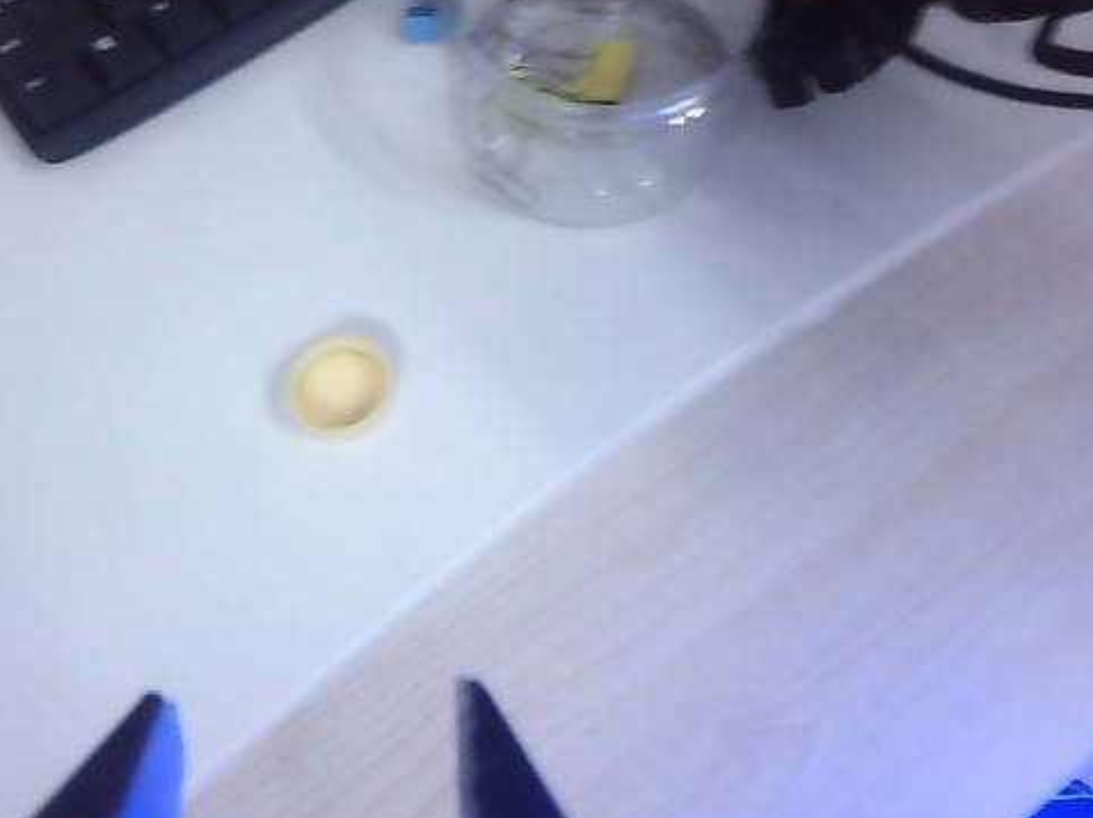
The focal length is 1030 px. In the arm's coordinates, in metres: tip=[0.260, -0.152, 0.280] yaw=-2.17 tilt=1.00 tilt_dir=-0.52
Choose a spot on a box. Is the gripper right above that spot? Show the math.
Box: at (604, 172)
Going straight down, the gripper lands at: (465, 816)
Gap right in the picture ≈ 0.047 m
Gap up in the picture ≈ 0.178 m
Picture right, in the arm's axes = (cos(yaw), sin(yaw)) = (cos(-2.17), sin(-2.17)) = (-0.564, -0.826)
Picture up, in the arm's axes = (-sin(yaw), cos(yaw)) = (0.826, -0.564)
Move = gap right × picture right + gap up × picture up = 0.047 × (-0.564, -0.826) + 0.178 × (0.826, -0.564) = (0.121, -0.139) m
Target = tip + move = (0.260, -0.152) + (0.121, -0.139) = (0.381, -0.291) m
Distance to move = √(0.121² + (-0.139)²) = 0.184 m
Lined up (within 0.02 m)? 0.184 ≥ 0.02, so no
